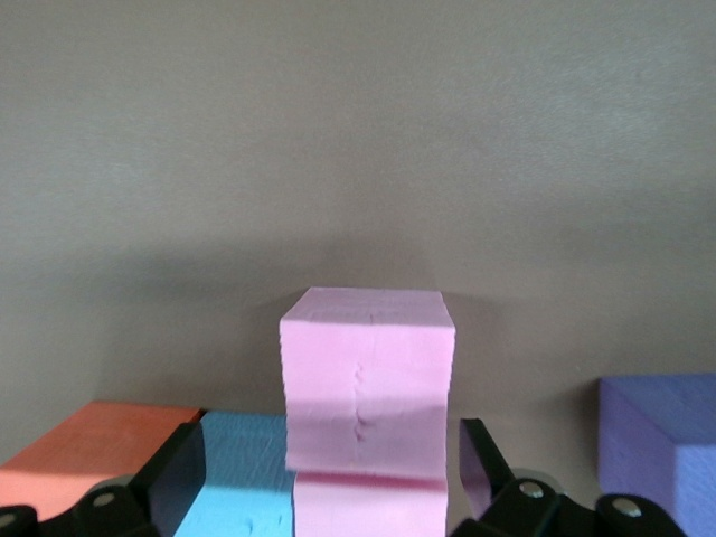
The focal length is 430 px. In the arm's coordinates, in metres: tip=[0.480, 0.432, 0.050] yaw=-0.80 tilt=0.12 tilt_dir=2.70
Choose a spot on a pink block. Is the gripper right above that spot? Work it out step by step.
Pink block: at (366, 352)
Where the gripper would land: (332, 427)
Gap right in the picture ~ 0.014 m
Gap up in the picture ~ 0.031 m
Picture right, in the arm's axes = (cos(yaw), sin(yaw)) = (cos(-0.80), sin(-0.80)) = (0.697, -0.717)
Picture up, in the arm's axes = (-sin(yaw), cos(yaw)) = (0.717, 0.697)
Move = gap right * picture right + gap up * picture up = 0.014 * (0.697, -0.717) + 0.031 * (0.717, 0.697) = (0.032, 0.012) m
Target = tip + move = (0.480, 0.432) + (0.032, 0.012) = (0.512, 0.444) m
Distance to move = sqrt(0.032**2 + 0.012**2) = 0.034 m
Lined up (within 0.02 m)? 0.034 >= 0.02, so no
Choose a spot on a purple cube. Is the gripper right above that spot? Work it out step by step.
Purple cube: at (657, 418)
Where the gripper would land: (332, 427)
Gap right in the picture ~ 0.127 m
Gap up in the picture ~ -0.002 m
Picture right, in the arm's axes = (cos(yaw), sin(yaw)) = (cos(-0.80), sin(-0.80)) = (0.697, -0.717)
Picture up, in the arm's axes = (-sin(yaw), cos(yaw)) = (0.717, 0.697)
Move = gap right * picture right + gap up * picture up = 0.127 * (0.697, -0.717) + (-0.002) * (0.717, 0.697) = (0.087, -0.092) m
Target = tip + move = (0.480, 0.432) + (0.087, -0.092) = (0.567, 0.340) m
Distance to move = sqrt(0.087**2 + (-0.092)**2) = 0.127 m
Lined up (within 0.02 m)? 0.127 >= 0.02, so no
